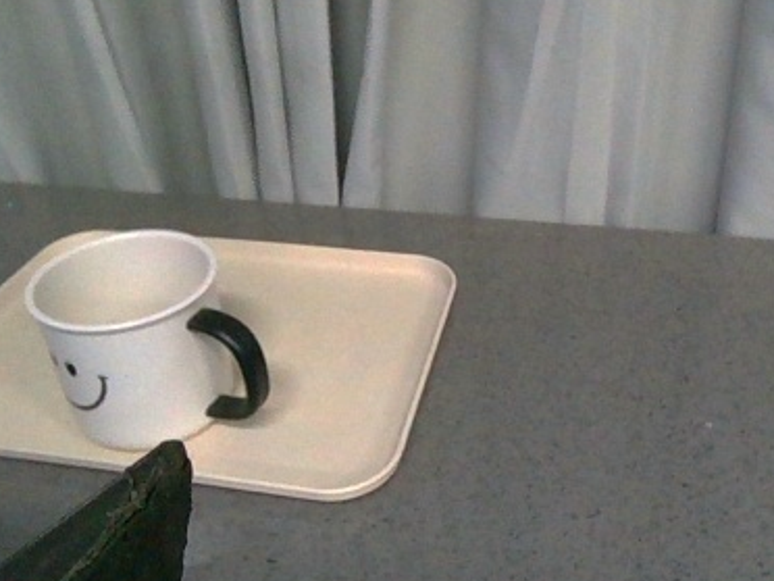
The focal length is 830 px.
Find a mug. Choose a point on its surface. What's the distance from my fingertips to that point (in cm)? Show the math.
Where the fingertips would meet: pixel (531, 471), depth ≈ 10.0 cm
Mug: pixel (130, 336), depth ≈ 39.7 cm
Forward = object depth − fingertip depth = 39.7 − 10.0 = 29.7 cm
Right of the fingertips ≈ -17.0 cm
Down from the fingertips ≈ 0.2 cm
Distance = √(forward² + right² + down²) = √(29.7² + (-17.0)² + 0.2²) = 34.2 cm
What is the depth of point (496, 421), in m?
0.467
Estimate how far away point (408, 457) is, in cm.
44.4
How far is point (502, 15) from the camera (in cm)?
56.6
